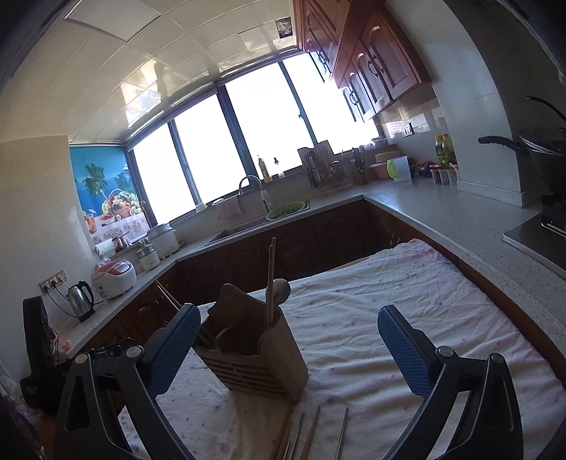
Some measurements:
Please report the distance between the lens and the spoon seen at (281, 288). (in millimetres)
280 mm
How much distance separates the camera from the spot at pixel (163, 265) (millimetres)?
1485 mm
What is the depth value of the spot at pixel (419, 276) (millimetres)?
423 mm
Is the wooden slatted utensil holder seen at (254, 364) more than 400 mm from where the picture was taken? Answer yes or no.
no
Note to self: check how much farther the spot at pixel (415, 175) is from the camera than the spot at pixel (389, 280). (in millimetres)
784 mm
